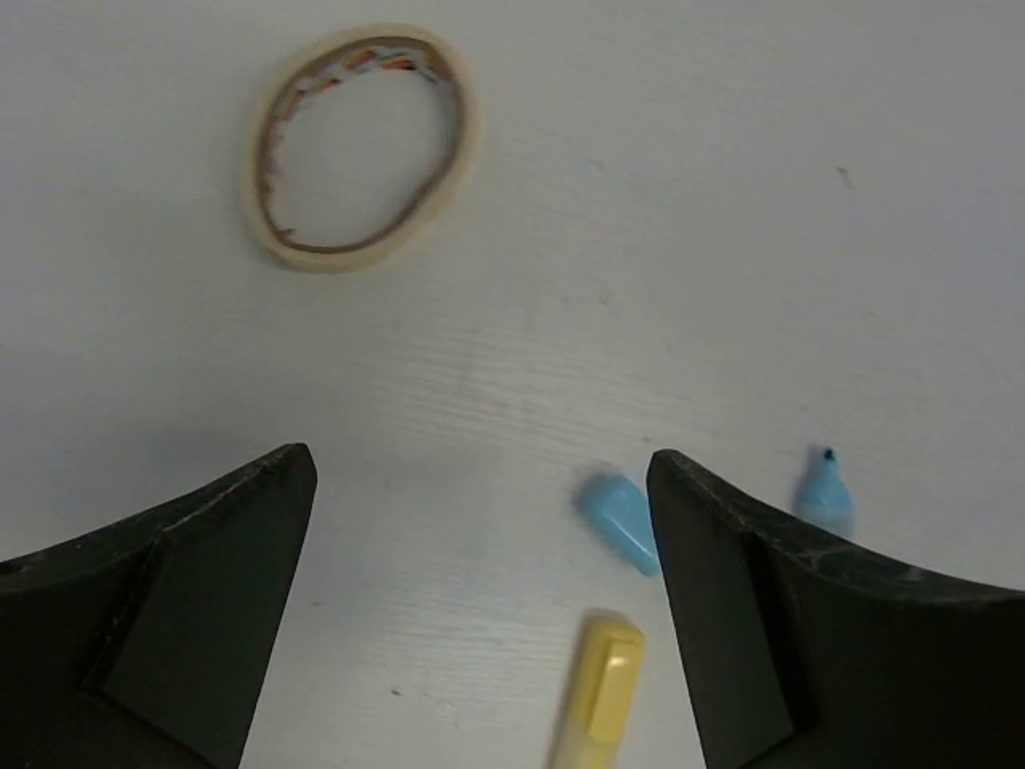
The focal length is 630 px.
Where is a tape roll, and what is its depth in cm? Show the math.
Location: (346, 55)
Opposite edges: (255, 233), (457, 53)
Span in pixels = √((457 - 255)² + (233 - 53)²) = 271 px
Physical span ≈ 10.5 cm
Distance = focal length × physical span / span in pixels = 630 × 10.5 / 271 = 24.4 cm
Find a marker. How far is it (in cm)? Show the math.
Location: (824, 500)
Opposite edges: (798, 493), (849, 493)
Span in pixels = 849 - 798 = 51 px
Physical span ≈ 2.2 cm
Distance = focal length × physical span / span in pixels = 630 × 2.2 / 51 = 27.2 cm
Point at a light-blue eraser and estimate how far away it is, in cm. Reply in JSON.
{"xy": [614, 505], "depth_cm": 25.2}
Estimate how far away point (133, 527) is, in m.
0.09
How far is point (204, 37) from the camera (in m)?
0.24
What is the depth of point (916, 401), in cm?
30.6
